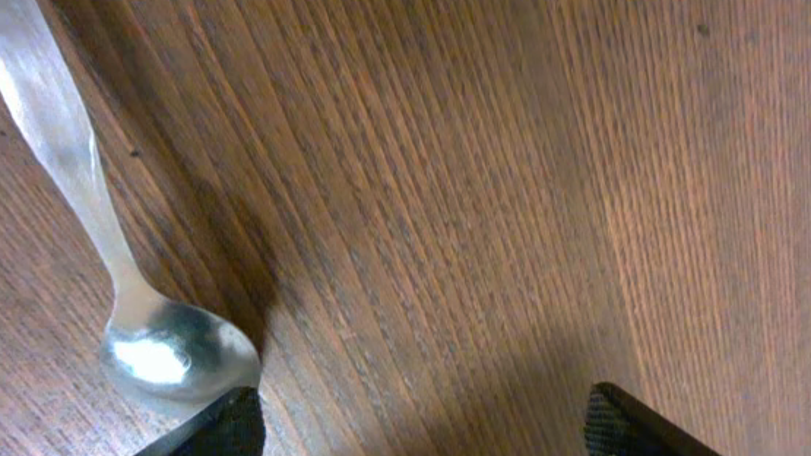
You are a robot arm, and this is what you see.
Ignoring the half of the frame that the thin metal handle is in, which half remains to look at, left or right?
Right

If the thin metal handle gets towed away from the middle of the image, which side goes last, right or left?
Right

